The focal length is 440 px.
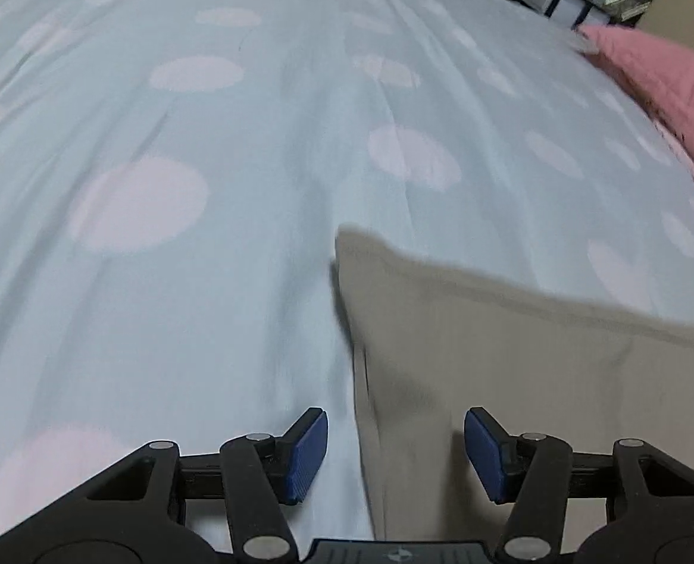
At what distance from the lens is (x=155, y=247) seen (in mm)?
188

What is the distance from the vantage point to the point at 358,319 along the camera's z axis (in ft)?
0.594

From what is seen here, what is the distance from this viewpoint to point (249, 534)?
0.062 meters

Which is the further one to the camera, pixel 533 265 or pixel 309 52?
pixel 309 52

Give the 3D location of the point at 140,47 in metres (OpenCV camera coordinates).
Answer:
(-0.180, -0.199, 0.308)

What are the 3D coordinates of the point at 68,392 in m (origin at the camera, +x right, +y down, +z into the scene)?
(-0.104, 0.038, 0.136)

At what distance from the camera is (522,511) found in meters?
0.063

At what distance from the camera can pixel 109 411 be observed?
5.42 inches

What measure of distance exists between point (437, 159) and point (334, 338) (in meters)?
0.179

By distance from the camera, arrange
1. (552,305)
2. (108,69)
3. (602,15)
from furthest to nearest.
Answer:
(602,15) → (108,69) → (552,305)

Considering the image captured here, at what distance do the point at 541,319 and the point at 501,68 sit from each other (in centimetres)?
44.5

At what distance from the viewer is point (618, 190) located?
1.302 ft

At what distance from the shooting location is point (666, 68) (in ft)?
2.297

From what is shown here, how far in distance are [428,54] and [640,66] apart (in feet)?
2.195

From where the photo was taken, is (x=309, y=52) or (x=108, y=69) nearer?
(x=108, y=69)

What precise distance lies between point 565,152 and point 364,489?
15.66 inches

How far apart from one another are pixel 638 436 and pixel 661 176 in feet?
1.592

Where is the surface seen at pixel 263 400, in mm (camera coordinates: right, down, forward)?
(-32, 43, 159)

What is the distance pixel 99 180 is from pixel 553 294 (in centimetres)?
26.6

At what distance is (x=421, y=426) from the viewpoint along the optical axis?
16.3 centimetres

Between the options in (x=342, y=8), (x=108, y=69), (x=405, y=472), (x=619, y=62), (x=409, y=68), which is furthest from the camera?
(x=619, y=62)

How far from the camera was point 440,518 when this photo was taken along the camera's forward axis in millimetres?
141

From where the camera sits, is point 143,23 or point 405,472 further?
point 143,23
